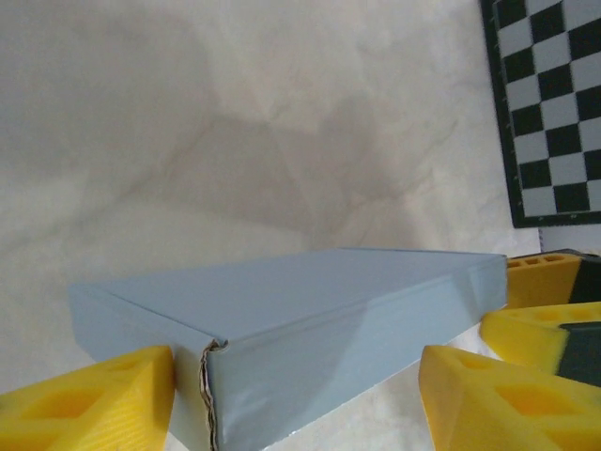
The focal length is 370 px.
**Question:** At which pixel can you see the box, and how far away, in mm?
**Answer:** (x=311, y=302), 125 mm

